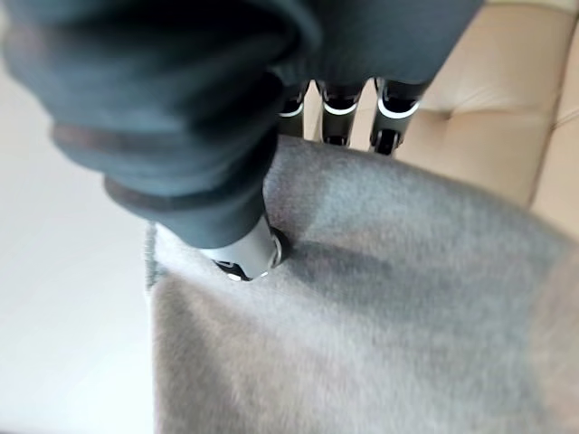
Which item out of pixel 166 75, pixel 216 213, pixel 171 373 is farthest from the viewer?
pixel 171 373

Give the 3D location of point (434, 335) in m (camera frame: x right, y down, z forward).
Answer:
(0.065, 0.043, 0.118)

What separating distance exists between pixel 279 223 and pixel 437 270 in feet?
0.23

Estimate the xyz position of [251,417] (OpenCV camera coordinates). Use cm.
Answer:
(-1.0, 7.6, 11.6)

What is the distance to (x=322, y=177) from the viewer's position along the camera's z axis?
131 mm

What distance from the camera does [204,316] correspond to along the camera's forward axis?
12.8 centimetres

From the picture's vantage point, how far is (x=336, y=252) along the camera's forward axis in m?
0.13

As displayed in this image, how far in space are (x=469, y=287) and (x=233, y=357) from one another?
4.05 inches

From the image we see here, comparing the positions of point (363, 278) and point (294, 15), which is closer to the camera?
point (294, 15)

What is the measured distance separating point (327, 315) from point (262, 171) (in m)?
0.08

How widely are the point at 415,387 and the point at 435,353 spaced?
0.052 ft

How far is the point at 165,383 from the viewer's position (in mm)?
109

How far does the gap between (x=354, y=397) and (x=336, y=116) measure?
120mm

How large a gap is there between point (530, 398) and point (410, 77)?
0.13m

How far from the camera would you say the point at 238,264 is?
0.338 feet

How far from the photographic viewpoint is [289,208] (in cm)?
13.5

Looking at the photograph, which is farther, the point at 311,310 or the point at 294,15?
the point at 311,310

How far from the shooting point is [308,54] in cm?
6.6

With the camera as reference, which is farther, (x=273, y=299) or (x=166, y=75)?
(x=273, y=299)

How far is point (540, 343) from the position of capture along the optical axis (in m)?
0.11

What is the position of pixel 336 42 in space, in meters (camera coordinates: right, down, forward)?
(0.013, -0.041, 0.062)

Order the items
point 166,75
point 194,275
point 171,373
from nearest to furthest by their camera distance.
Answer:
point 166,75 < point 171,373 < point 194,275

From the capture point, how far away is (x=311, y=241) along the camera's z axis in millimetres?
132
